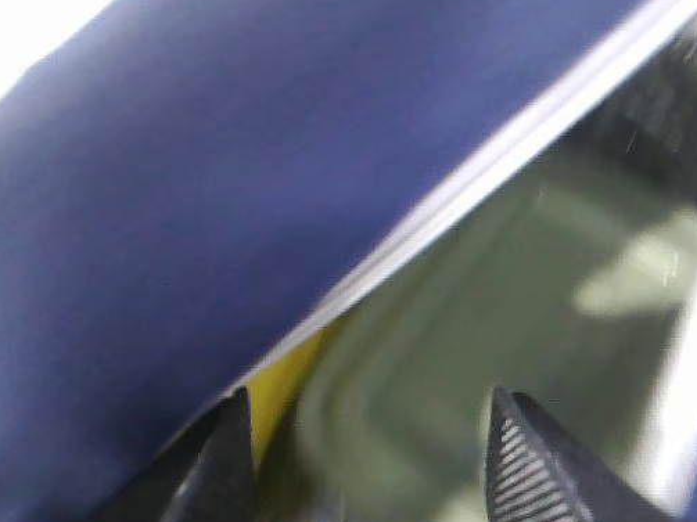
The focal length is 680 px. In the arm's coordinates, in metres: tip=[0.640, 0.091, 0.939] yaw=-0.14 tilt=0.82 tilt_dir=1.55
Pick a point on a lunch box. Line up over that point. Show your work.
Lunch box: at (455, 389)
Where the gripper would land: (406, 502)
Gap right in the picture ≈ 0.020 m
Gap up in the picture ≈ 0.039 m
Picture right, in the arm's axes = (cos(yaw), sin(yaw)) = (cos(-0.14), sin(-0.14)) = (0.990, -0.140)
Picture up, in the arm's axes = (-sin(yaw), cos(yaw)) = (0.140, 0.990)
Move = gap right · picture right + gap up · picture up = 0.020 · (0.990, -0.140) + 0.039 · (0.140, 0.990) = (0.025, 0.036) m
New position = tip + move = (0.640, 0.091) + (0.025, 0.036) = (0.665, 0.127) m
Distance to move = √(0.025² + 0.036²) = 0.044 m
Lined up before the move (within 0.02 m)? 0.044 ≥ 0.02, so no
